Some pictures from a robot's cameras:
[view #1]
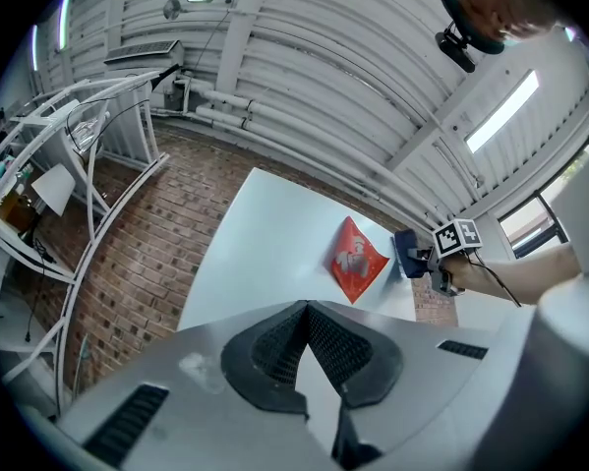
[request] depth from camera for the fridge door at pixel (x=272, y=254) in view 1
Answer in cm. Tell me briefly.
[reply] Looks like 24.2 cm.
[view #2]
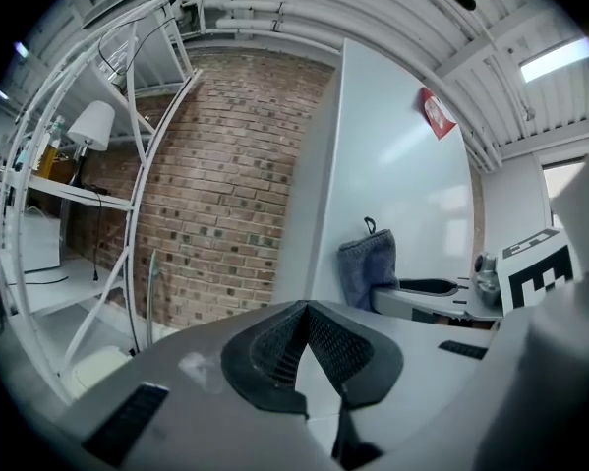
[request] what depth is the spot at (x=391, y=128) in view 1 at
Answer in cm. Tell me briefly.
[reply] 113.1 cm or so.
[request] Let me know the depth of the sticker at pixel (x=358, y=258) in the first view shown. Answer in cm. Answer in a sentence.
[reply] It's about 29.8 cm away.
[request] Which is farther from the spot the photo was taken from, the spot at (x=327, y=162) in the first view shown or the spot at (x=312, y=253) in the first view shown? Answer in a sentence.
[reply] The spot at (x=327, y=162) in the first view shown lies farther out.
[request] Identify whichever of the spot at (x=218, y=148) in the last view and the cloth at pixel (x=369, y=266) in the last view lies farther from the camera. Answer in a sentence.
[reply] That would be the spot at (x=218, y=148) in the last view.
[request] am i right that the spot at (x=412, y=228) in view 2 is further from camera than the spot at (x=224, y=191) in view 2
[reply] nope
